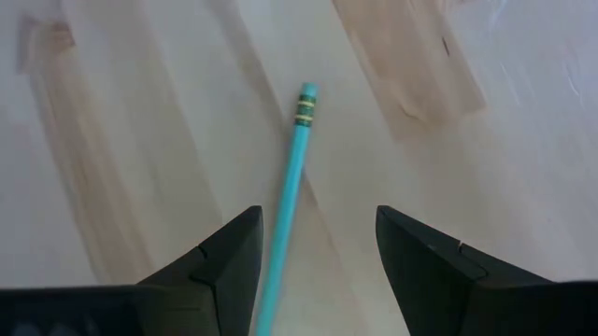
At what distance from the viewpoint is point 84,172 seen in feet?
0.536

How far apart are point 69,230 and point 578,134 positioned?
252 millimetres

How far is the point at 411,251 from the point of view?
81 mm

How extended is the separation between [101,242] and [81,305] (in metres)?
0.149

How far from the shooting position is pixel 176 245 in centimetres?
15.4

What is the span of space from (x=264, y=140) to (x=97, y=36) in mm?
112

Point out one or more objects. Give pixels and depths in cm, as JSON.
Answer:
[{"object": "teal pencil", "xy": [288, 200], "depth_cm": 14.3}]

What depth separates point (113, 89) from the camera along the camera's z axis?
0.163m

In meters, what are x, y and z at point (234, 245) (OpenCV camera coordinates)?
(-0.015, 0.020, 0.075)

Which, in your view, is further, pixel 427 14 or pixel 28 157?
pixel 28 157

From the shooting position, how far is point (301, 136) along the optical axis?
14.3 cm

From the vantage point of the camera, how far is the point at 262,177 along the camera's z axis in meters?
0.149

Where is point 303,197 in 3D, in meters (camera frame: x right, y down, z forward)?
(0.003, 0.015, 0.146)

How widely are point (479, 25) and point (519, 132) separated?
0.170 ft

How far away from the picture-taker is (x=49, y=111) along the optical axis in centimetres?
16.8

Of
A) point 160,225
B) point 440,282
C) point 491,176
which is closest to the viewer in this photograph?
point 440,282

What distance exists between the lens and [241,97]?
0.153 m

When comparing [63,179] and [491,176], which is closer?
[491,176]
